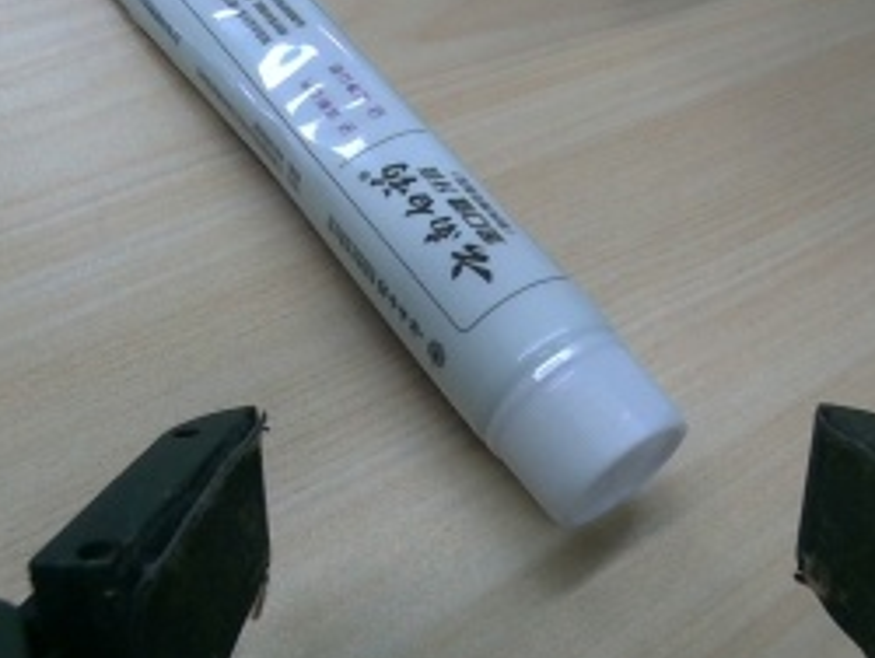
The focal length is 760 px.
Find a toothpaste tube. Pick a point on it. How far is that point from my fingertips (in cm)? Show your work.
Where the fingertips would meet: pixel (540, 446), depth ~ 11.4 cm
Toothpaste tube: pixel (435, 253), depth ~ 13.0 cm
Ahead = object depth - fingertip depth = 13.0 - 11.4 = 1.6 cm
Right of the fingertips ~ -1.7 cm
Down from the fingertips ~ -3.2 cm
Distance = sqrt(ahead**2 + right**2 + down**2) = sqrt(1.6**2 + (-1.7)**2 + (-3.2)**2) = 4.0 cm
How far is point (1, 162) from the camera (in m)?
0.165
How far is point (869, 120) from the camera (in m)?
0.203
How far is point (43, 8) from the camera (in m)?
0.193
